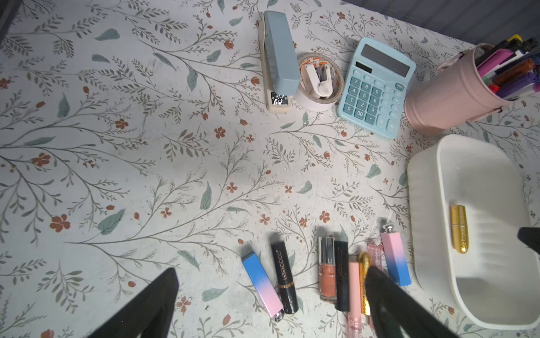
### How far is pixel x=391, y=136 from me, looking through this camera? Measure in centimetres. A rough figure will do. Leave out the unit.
33

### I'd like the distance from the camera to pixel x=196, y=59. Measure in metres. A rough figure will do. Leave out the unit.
0.30

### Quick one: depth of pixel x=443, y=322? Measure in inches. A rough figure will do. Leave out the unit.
11

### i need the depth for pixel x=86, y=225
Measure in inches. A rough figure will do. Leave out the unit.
9

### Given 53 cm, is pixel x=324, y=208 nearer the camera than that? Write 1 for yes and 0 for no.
1

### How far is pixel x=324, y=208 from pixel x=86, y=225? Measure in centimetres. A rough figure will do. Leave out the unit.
30

